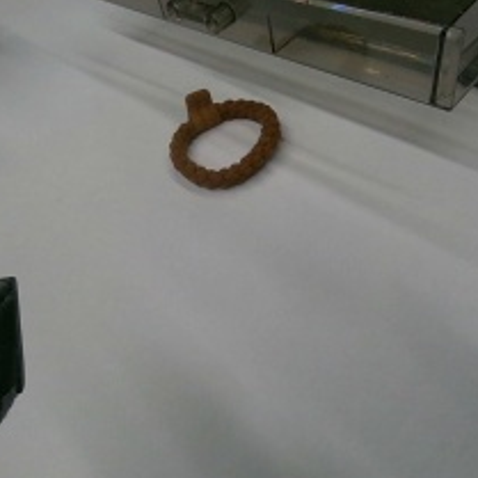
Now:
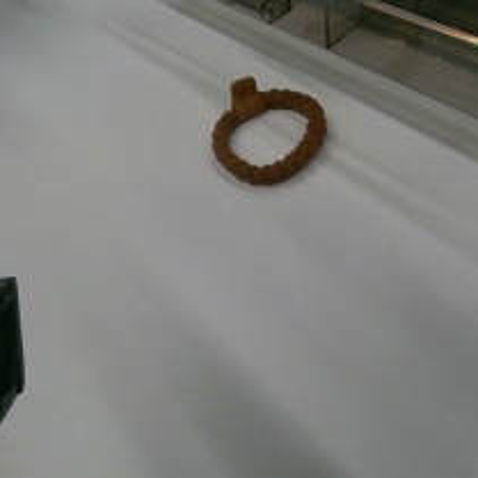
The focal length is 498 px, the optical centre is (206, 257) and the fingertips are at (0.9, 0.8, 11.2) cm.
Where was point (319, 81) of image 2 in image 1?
[270, 90]
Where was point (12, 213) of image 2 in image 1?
out of view
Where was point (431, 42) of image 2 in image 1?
[376, 48]
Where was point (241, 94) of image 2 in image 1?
[197, 107]
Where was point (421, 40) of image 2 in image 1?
[367, 46]
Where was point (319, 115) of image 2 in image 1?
[272, 119]
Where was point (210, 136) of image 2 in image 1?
[168, 147]
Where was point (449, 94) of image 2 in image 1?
[392, 84]
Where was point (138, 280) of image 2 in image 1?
[99, 289]
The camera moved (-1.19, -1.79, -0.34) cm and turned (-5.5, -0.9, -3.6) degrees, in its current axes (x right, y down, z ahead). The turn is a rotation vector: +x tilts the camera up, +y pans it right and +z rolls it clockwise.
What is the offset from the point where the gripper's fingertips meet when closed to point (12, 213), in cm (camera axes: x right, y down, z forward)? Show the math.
Same point in image 1: out of view, so can't triangulate
Depth by eye ≈ 23.3 cm
Right of the camera = (x - centre x) × depth / focal length = (12 - 206) × 23.3 / 498 = -9.1 cm
Down from the camera = (y - centre y) × depth / focal length = (213 - 257) × 23.3 / 498 = -2.1 cm
Offset = (right, down, depth) - fingertips = (-9.1, -2.1, 23.3) - (0.9, 0.8, 11.2) = (-10.0, -2.9, 12.1) cm
Between the fingers? no
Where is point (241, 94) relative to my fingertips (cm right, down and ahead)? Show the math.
Same point in image 1: (197, 107)
Lens distortion: small
Without the rotation = (197, 107) rotated by (5.5, 0.9, 3.6) degrees = (216, 53)
Shift in y = 53 - 94 = -41 px
Pixels from centre = 53 - 257 = -204 px
Depth = (focal length × move down - pixels from centre × move ahead) / shift = (498 × (-1.79) - (-204) × (-0.34)) / (-41) = (-891.42 - 69.36) / (-41) = -960.78 / (-41) = 23.4 cm
Right of the camera = (x - centre x) × depth / focal length = (241 - 206) × 23.4 / 498 = 1.6 cm
Down from the camera = (y - centre y) × depth / focal length = (94 - 257) × 23.4 / 498 = -7.7 cm
Offset = (right, down, depth) - fingertips = (1.6, -7.7, 23.4) - (0.9, 0.8, 11.2) = (0.7, -8.5, 12.2) cm
Between the fingers? no
